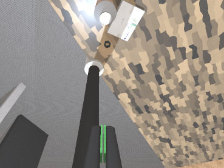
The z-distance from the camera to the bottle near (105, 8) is 33.8 cm.
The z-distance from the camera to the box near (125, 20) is 48.5 cm.
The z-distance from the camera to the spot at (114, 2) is 46.9 cm.
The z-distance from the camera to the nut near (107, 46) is 56.8 cm.
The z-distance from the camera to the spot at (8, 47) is 121.3 cm.
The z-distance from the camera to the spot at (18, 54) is 127.4 cm.
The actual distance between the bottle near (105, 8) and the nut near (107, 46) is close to 23.3 cm.
